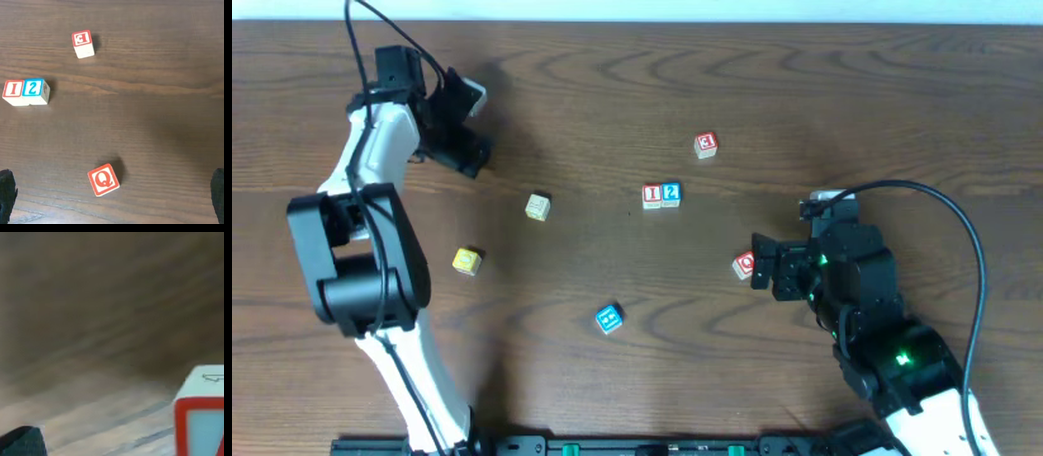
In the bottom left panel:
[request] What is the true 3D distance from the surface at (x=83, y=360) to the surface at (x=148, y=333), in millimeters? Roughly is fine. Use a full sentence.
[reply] The 3D distance between the surface at (x=83, y=360) and the surface at (x=148, y=333) comes to 23mm.
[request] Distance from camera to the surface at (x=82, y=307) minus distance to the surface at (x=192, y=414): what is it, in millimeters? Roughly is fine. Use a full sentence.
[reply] From the camera, the surface at (x=82, y=307) is more distant than the surface at (x=192, y=414) by 39mm.
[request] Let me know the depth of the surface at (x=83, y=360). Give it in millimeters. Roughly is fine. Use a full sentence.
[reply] The camera sees the surface at (x=83, y=360) at a depth of 135mm.
